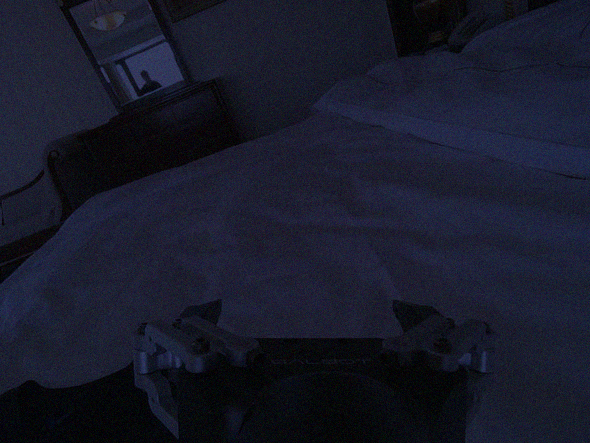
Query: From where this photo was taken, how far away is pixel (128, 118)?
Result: 2.77 m.
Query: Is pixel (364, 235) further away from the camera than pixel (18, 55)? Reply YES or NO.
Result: NO.
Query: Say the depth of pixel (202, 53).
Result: 3.07 m.
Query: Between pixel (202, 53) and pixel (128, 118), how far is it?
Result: 0.86 m.
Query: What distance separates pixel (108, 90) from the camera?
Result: 3.04 m.
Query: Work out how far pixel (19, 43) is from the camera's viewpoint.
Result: 2.90 m.
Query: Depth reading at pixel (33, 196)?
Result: 3.26 m.
